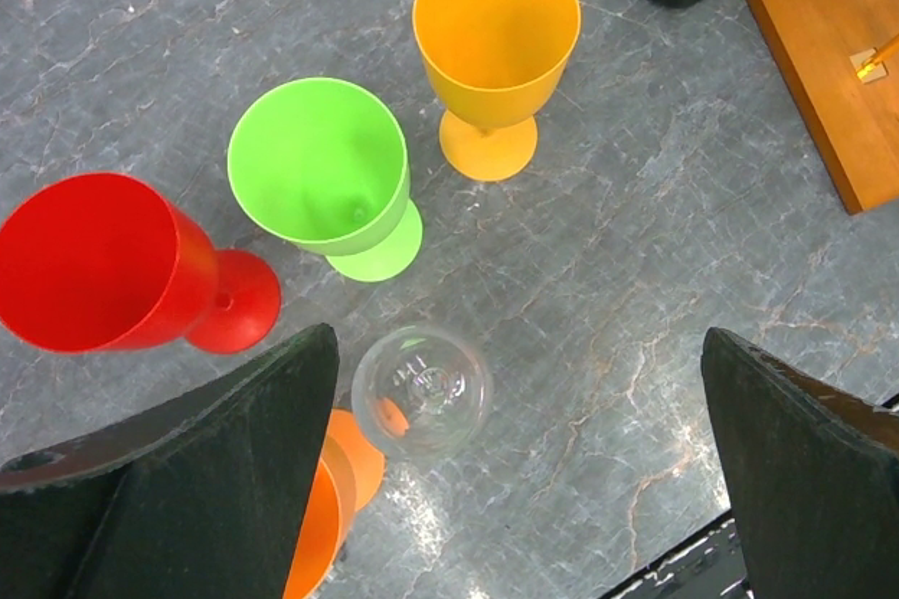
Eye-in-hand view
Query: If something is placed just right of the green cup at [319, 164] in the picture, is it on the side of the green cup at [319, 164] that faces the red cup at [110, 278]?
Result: No.
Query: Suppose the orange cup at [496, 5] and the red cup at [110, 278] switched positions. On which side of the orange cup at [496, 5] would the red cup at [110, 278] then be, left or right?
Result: Right.
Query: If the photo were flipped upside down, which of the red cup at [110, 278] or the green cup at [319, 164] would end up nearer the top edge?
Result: The red cup.
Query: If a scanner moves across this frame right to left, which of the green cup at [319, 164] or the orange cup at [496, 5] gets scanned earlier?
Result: The orange cup.
